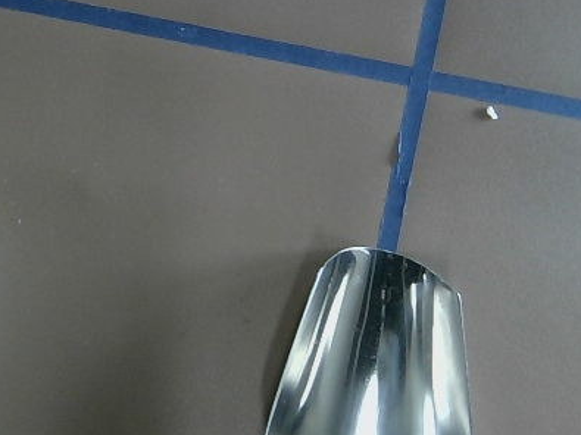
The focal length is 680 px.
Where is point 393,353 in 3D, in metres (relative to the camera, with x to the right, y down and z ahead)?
(0.049, 0.066, 0.341)

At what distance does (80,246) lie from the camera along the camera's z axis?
1.109 feet

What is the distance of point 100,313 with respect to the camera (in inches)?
13.42

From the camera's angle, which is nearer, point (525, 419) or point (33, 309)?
point (33, 309)

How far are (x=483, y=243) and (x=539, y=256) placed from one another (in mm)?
29

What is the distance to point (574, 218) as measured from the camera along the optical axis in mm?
361

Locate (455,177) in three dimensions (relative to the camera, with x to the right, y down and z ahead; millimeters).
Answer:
(83, -21, 354)

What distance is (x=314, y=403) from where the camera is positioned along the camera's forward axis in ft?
1.112

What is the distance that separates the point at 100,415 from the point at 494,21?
28.3cm

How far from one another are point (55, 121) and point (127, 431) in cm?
16.2

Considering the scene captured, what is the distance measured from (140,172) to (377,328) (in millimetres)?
140

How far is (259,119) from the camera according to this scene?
0.343 m

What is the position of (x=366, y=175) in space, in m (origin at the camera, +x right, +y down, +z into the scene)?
(0.038, -0.021, 0.350)

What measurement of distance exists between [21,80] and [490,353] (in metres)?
0.276

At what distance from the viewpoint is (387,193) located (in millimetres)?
351

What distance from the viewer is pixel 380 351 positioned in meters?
0.340

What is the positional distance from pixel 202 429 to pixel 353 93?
0.187 m

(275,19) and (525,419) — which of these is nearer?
(275,19)

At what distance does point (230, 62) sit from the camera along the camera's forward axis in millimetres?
340

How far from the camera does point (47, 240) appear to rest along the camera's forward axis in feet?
1.103
